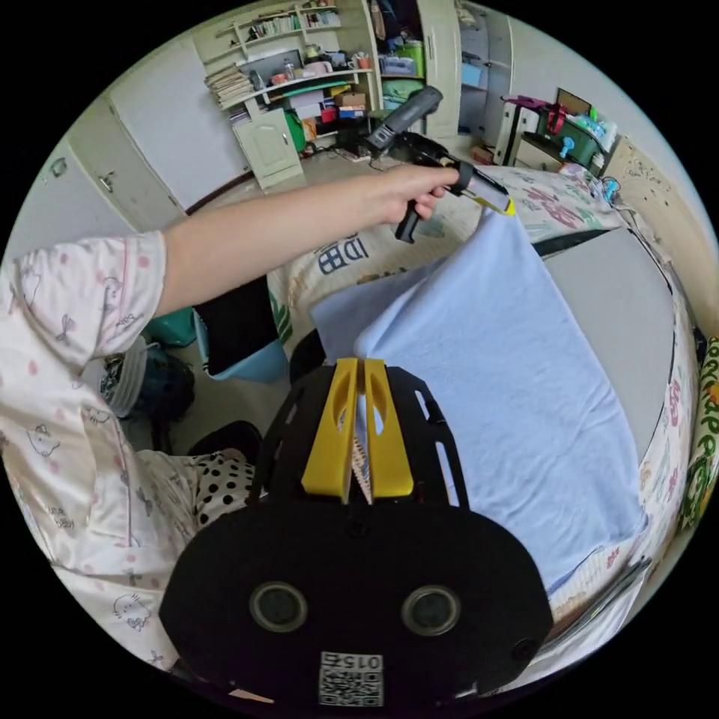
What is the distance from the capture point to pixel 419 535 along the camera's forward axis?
4.2 cm

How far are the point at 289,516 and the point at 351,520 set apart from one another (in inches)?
0.65

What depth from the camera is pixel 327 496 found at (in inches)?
2.34

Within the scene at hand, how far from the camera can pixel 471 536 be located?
4.0 centimetres

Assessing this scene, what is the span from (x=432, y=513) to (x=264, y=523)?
45 mm

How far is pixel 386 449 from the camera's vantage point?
2.80 inches

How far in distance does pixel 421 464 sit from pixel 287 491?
45 millimetres

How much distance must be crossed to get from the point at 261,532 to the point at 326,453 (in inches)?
1.34

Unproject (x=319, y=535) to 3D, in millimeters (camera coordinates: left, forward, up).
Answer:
(9, 43, -42)

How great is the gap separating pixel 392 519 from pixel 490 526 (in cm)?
2.9

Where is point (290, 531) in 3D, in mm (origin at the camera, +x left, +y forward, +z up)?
(16, 43, -42)

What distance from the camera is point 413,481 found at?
0.06 meters

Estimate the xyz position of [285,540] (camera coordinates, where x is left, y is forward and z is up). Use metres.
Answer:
(0.017, 0.041, -0.044)

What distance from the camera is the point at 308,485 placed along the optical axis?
61 mm

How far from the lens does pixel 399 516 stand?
4.7 centimetres

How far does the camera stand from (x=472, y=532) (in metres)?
0.04

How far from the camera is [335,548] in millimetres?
40
